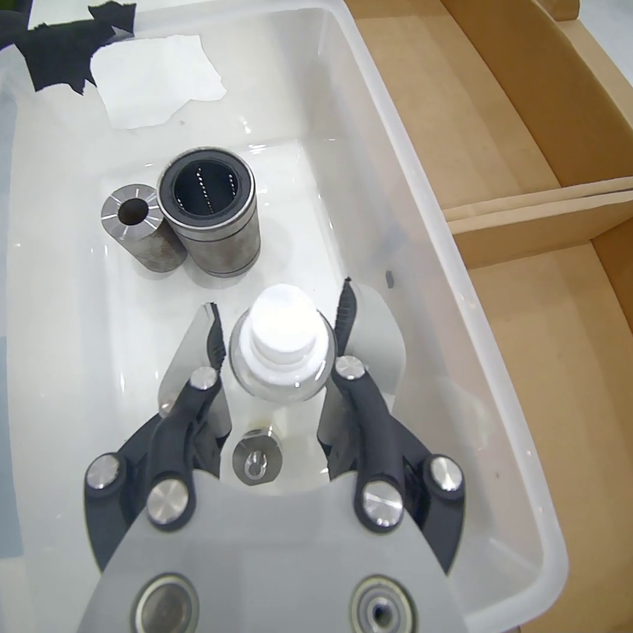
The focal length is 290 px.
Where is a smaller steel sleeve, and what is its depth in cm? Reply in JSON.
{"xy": [139, 231], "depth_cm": 16.3}
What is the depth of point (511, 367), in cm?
19.5
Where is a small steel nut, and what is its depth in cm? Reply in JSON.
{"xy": [255, 460], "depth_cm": 13.8}
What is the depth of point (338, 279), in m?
0.211
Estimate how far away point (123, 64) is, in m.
0.159
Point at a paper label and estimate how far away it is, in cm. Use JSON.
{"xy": [154, 78], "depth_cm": 17.1}
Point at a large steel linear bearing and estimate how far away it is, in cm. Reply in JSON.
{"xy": [211, 218], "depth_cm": 14.5}
